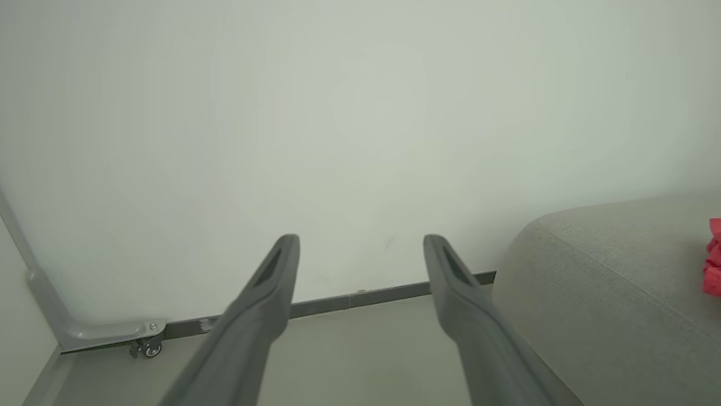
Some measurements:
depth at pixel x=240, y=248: 773 millimetres.
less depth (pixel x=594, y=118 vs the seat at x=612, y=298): The seat at x=612, y=298.
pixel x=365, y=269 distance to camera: 884 millimetres.
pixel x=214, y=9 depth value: 579 millimetres.
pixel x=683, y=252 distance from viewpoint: 489 millimetres.
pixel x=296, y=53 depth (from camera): 635 millimetres.
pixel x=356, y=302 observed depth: 916 millimetres.
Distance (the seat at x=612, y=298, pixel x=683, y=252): 154 millimetres.
